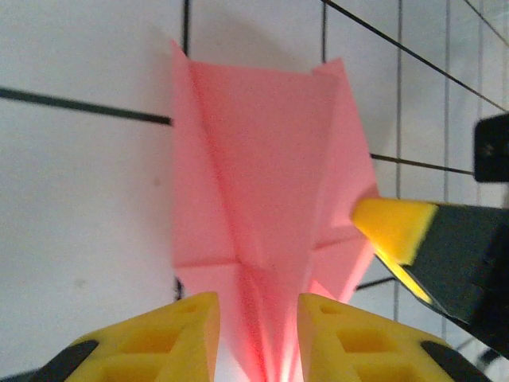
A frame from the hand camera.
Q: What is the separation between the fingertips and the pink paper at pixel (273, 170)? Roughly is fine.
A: 76 mm.
